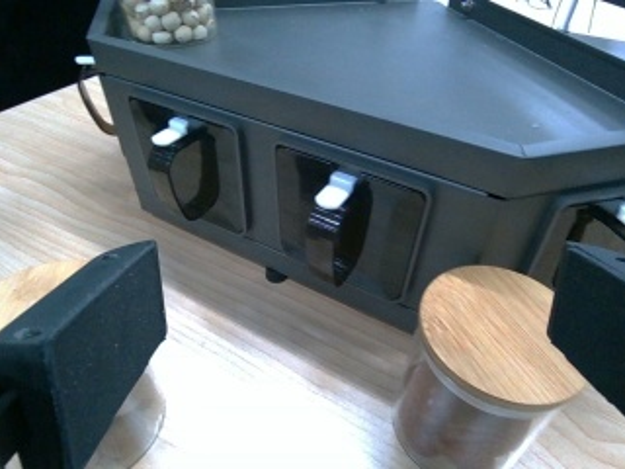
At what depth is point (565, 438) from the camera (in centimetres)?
19.6

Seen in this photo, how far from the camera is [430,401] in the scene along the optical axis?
0.15 meters

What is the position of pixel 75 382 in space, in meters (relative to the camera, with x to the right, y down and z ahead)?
(-0.035, 0.022, 0.063)

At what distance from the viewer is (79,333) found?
0.211 feet

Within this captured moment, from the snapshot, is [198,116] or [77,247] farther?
[77,247]

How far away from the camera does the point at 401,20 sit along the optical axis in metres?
0.33

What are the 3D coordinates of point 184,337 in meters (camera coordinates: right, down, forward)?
(-0.070, 0.057, 0.235)

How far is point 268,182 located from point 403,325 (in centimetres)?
10.6

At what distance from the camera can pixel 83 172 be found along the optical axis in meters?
0.36

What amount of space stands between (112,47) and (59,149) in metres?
0.21

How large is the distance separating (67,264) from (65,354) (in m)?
0.12

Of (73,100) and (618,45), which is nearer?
(73,100)

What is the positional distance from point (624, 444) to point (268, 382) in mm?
170

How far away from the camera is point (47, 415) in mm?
60

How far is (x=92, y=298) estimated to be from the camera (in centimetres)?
6.8

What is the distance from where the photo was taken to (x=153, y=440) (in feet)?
0.63

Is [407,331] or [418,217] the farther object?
[407,331]

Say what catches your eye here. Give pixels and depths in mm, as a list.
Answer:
- brown jar (479, 376): 135 mm
